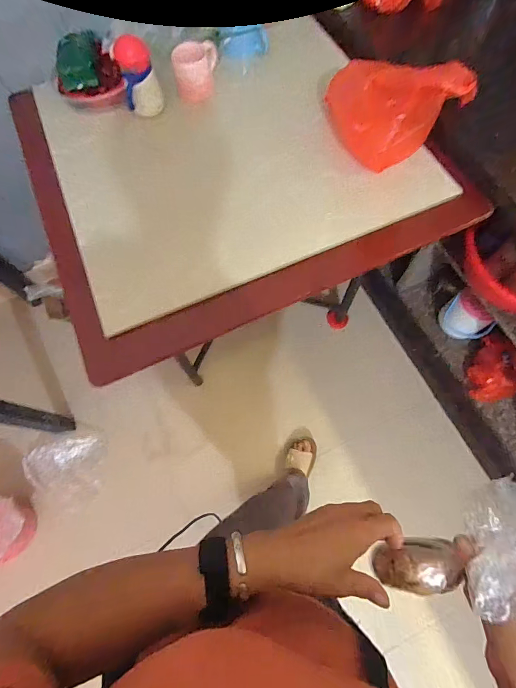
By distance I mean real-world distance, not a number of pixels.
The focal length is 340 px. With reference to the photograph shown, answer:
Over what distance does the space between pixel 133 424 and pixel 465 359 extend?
127.6 cm

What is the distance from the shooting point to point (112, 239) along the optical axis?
759mm

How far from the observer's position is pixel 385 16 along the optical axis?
2.956ft

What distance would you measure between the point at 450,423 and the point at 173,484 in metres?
1.081

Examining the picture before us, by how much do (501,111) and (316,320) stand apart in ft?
2.868

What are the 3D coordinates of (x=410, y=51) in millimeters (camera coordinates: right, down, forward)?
(419, -807, 940)

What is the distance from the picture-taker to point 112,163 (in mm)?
839

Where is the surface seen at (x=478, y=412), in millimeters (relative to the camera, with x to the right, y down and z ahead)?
(774, 239, 1197)

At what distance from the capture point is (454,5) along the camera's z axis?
0.948m

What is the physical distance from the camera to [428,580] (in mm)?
363

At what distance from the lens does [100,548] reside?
1.196 meters

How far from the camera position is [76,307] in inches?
26.54

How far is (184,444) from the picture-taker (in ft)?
4.487

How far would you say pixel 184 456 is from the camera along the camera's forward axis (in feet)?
4.455

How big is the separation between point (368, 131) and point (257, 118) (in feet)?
1.030

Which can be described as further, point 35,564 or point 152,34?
point 35,564

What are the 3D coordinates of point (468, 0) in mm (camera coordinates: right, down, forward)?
(577, -941, 934)

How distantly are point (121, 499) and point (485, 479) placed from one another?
1.310m

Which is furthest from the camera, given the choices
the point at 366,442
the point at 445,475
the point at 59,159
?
the point at 366,442

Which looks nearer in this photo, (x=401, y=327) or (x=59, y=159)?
(x=59, y=159)

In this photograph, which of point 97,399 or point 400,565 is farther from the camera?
point 97,399

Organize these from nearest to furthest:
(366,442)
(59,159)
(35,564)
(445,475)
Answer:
(59,159) < (35,564) < (445,475) < (366,442)

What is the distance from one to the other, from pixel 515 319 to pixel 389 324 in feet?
1.681
